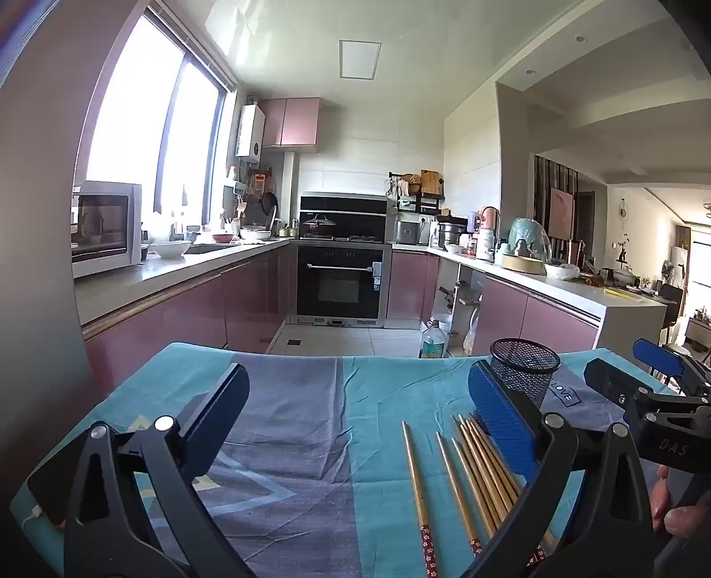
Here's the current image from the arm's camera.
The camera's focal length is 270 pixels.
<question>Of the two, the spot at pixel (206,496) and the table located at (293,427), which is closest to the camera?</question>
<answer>spot at pixel (206,496)</answer>
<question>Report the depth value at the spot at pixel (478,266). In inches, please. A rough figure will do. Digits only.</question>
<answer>52</answer>
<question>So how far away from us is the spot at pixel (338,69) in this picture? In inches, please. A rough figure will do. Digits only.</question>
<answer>66</answer>
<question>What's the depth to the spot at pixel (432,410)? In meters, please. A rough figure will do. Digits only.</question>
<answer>0.29</answer>
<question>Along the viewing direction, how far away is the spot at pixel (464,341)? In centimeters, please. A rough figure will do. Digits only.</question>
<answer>163</answer>
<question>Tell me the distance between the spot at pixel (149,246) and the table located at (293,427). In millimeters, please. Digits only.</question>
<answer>961</answer>
